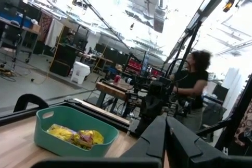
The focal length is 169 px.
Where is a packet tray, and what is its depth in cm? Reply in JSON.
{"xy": [67, 143], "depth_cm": 40.5}
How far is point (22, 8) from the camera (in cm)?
404.7
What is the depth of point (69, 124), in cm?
54.1
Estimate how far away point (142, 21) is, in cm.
516.8
